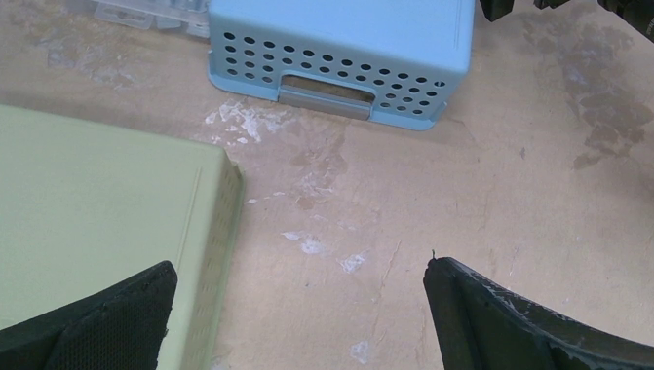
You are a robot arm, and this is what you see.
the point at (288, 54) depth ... 316 millimetres
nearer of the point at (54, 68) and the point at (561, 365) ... The point at (561, 365)
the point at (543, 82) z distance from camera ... 411 millimetres
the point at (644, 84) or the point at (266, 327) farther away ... The point at (644, 84)
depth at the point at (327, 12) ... 300 millimetres
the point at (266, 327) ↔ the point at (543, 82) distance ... 347 millimetres
